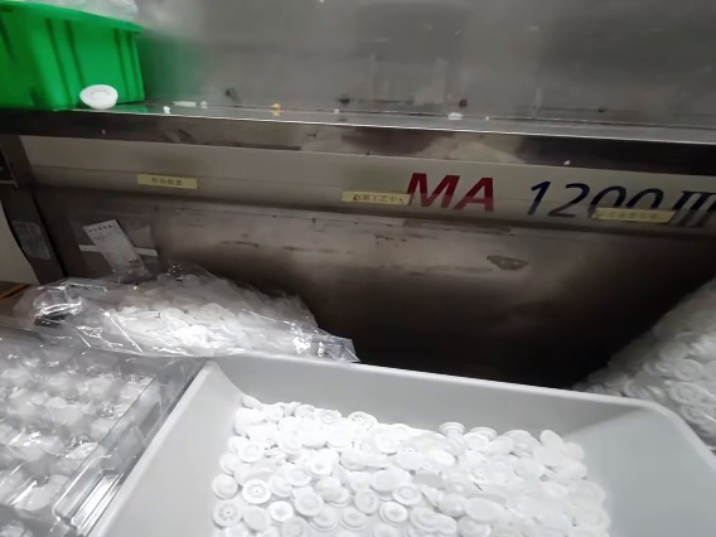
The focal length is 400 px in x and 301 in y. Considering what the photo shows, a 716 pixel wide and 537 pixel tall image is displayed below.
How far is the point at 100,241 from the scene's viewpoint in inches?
20.08

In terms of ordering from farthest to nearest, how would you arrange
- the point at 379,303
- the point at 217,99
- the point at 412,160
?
the point at 379,303
the point at 412,160
the point at 217,99

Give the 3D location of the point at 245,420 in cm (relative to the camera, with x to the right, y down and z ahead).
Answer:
(-12.2, 22.2, 40.4)

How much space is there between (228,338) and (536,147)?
1.376 ft

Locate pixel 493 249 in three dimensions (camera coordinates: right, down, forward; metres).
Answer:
(0.156, -0.023, 0.543)

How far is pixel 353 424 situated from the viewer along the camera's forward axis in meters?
0.423

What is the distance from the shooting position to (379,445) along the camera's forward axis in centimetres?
41.0

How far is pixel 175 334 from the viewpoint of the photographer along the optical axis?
1.322 feet

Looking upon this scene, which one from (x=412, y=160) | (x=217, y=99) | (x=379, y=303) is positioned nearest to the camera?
(x=217, y=99)

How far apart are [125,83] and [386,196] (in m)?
0.294

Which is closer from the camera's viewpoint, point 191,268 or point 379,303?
point 191,268

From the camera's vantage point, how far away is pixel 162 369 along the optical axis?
35.2 cm

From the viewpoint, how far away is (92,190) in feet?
1.600

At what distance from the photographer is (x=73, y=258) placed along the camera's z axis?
1.754ft

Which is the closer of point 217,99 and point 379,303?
point 217,99

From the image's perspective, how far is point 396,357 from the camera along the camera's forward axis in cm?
70.7

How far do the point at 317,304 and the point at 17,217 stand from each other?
1.483ft

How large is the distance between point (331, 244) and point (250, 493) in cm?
38.6

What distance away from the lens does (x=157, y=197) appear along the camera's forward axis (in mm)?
494

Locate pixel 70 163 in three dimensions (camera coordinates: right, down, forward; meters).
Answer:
(-0.354, -0.173, 0.482)

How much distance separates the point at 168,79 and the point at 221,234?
21.4cm

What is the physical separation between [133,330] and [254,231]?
0.736ft
